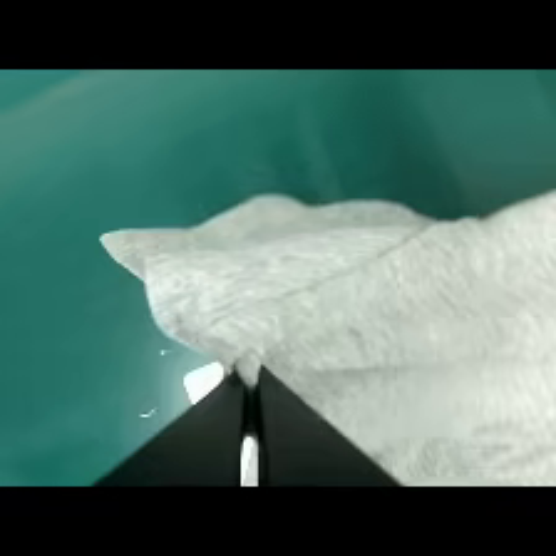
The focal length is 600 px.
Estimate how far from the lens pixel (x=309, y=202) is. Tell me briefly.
About 387 millimeters from the camera.

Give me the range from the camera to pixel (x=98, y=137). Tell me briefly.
Somewhere near 410 millimeters.

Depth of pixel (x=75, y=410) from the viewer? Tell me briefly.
Depth: 380 millimeters.

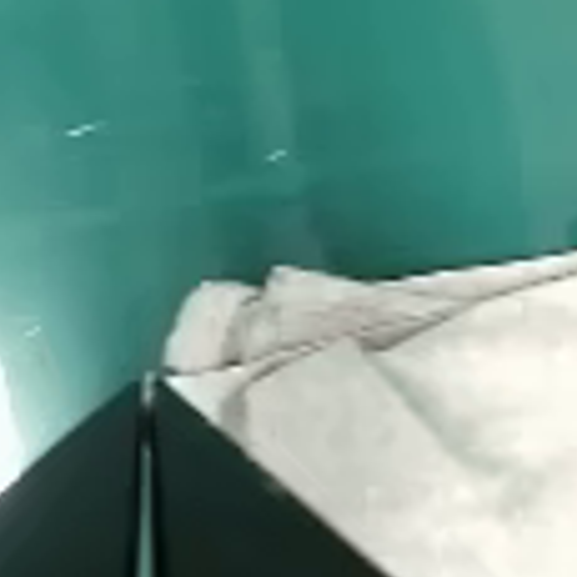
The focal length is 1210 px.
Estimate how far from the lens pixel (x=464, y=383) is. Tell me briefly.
About 451 millimeters from the camera.

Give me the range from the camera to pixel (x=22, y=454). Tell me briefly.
Somewhere near 450 millimeters.

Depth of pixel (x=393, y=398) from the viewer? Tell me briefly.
Depth: 446 millimeters.

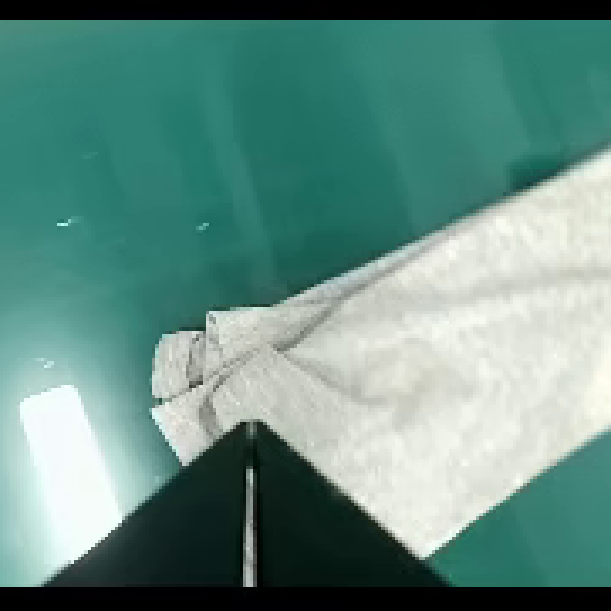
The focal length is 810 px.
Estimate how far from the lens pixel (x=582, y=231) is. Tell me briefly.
About 472 millimeters from the camera.

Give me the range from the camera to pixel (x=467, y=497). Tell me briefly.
Somewhere near 445 millimeters.

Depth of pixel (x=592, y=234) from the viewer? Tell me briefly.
Depth: 473 millimeters.

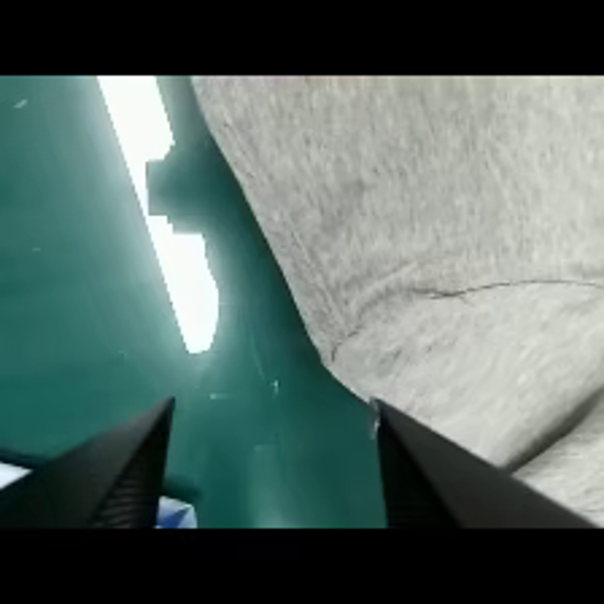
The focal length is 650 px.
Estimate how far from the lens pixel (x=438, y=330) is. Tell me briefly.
About 279 millimeters from the camera.

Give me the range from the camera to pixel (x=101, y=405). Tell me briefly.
Somewhere near 294 millimeters.

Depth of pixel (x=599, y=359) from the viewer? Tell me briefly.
Depth: 289 millimeters.

